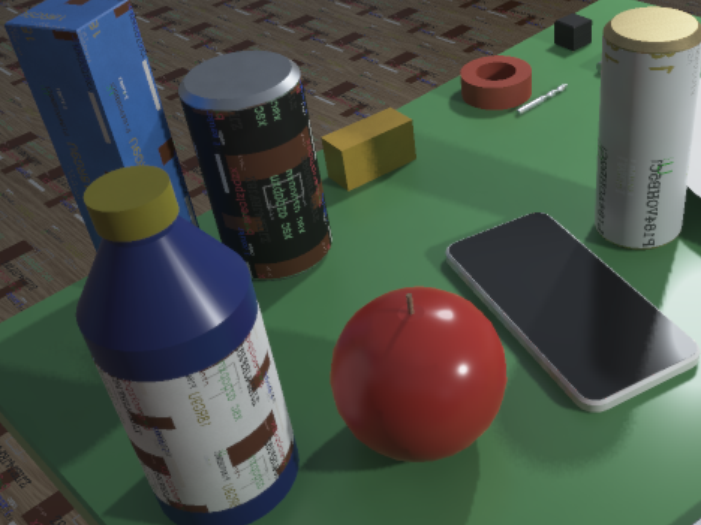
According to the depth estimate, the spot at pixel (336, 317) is 495mm from the camera.
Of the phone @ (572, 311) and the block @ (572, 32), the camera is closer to the phone.
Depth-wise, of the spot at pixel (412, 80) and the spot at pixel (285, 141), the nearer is the spot at pixel (285, 141).
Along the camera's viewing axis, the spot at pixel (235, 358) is 345mm out.
